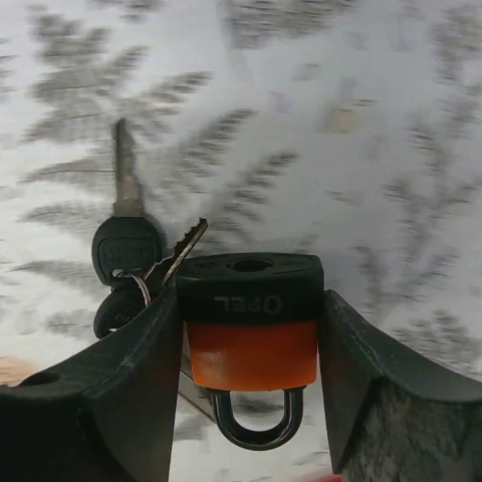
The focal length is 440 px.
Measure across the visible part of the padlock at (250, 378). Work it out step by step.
Actual size ≈ 7.0 cm
Endpoints: (250, 253), (250, 449)
Size in pixels = 449 − 253 = 196 px
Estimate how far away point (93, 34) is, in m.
0.131
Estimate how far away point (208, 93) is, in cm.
13.7
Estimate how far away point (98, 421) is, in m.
0.062
